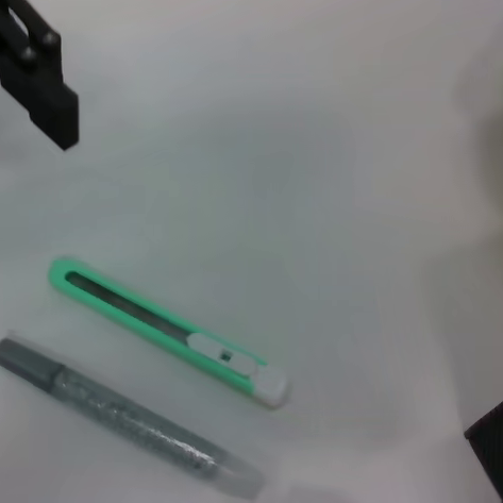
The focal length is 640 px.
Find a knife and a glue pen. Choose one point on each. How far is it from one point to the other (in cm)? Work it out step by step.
Knife: at (163, 330), depth ≈ 29.6 cm
Glue pen: at (126, 418), depth ≈ 27.4 cm
Gap in the image plane ≈ 3.8 cm
Depth gap = 29.6 − 27.4 = 2.2 cm
Total distance = √(gap in the image plane² + depth gap²) = √(3.8² + 2.2²) = 4.4 cm
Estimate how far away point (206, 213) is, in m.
0.336
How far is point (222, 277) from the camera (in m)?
0.317
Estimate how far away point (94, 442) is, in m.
0.280
